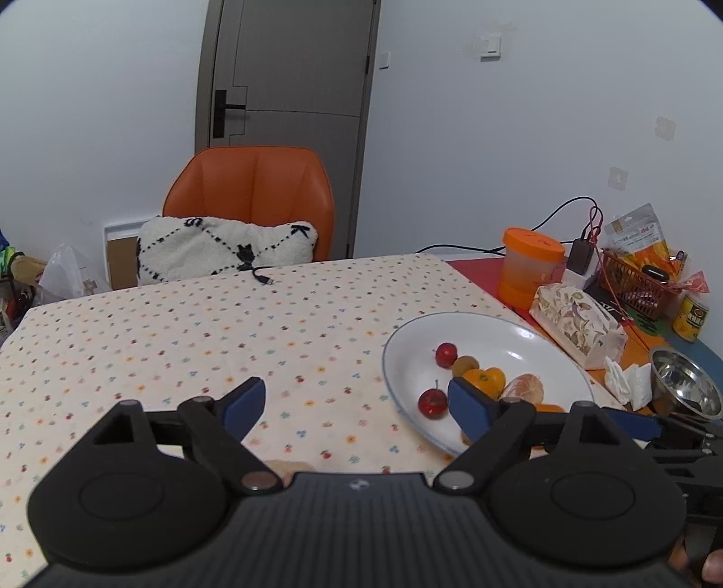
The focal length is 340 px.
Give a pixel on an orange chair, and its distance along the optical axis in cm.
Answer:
(253, 190), 86.7 cm

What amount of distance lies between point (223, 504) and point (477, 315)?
0.35 m

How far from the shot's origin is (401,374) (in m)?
0.29

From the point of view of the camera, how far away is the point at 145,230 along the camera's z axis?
718 millimetres

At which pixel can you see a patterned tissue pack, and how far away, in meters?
[579, 326], 0.355 meters

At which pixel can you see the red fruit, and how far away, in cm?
(432, 403), 25.8 cm

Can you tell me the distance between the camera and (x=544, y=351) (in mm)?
322

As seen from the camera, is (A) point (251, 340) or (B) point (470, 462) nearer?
(B) point (470, 462)

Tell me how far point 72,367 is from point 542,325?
58.9 centimetres

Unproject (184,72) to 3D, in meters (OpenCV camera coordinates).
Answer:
(-0.788, -1.038, 1.102)

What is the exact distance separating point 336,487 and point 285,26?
1796mm

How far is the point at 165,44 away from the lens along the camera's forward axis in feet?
3.21

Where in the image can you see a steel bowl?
(685, 389)

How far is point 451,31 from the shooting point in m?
0.97

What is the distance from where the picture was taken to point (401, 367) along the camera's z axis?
0.29 m

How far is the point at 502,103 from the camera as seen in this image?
889 mm

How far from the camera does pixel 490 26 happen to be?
0.81 metres

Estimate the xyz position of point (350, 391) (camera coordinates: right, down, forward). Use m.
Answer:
(-0.007, 0.079, 0.294)

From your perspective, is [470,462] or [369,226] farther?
[369,226]

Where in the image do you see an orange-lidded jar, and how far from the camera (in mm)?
[531,272], 448 mm

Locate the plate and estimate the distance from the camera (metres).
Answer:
[497, 335], 0.350 metres

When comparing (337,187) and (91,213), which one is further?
(337,187)

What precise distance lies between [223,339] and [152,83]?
1.47 meters
